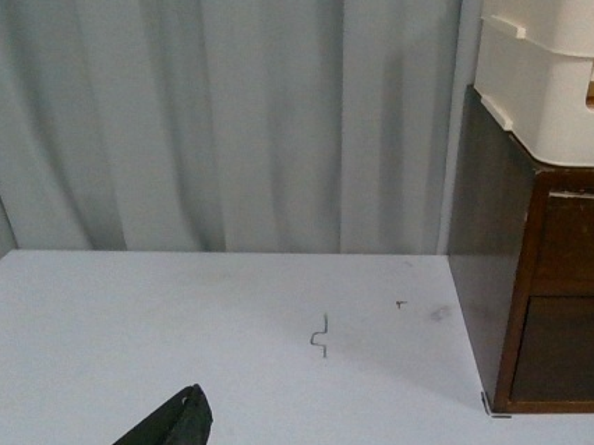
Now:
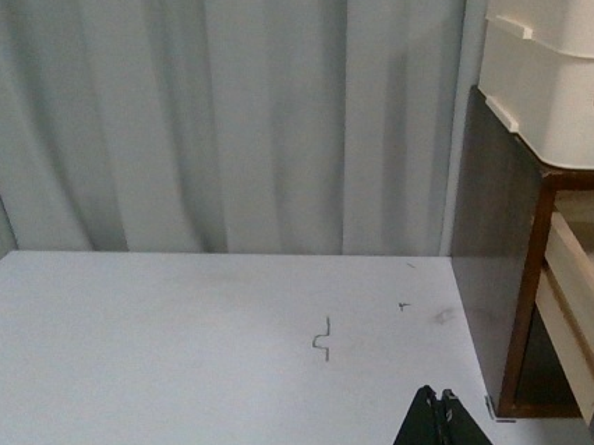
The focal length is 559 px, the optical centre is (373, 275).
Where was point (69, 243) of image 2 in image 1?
[67, 242]
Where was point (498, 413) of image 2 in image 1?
[494, 409]
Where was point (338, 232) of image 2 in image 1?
[335, 231]
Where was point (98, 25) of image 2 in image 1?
[96, 26]
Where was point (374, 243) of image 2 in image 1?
[371, 241]
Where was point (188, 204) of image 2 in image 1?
[187, 203]
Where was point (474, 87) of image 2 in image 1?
[470, 86]
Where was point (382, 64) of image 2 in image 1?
[379, 64]
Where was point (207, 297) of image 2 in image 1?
[205, 296]
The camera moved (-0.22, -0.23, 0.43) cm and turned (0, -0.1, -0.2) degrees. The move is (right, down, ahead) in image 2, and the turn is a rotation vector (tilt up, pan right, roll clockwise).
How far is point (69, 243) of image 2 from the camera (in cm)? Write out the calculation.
In image 1: (67, 242)
Lens distortion: small
Without the rotation = (67, 242) rotated by (0, 0.1, 0.2) degrees = (68, 241)
Parallax in y = 241 - 243 = -2 px, too small to triangulate
Depth by eye ~ 68.1 cm
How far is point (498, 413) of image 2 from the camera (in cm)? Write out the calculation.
In image 1: (494, 409)
Lens distortion: small
Without the rotation = (494, 409) rotated by (0, 0.1, 0.2) degrees = (495, 409)
Parallax in y = 409 - 413 = -4 px, too small to triangulate
Depth by eye ~ 45.0 cm
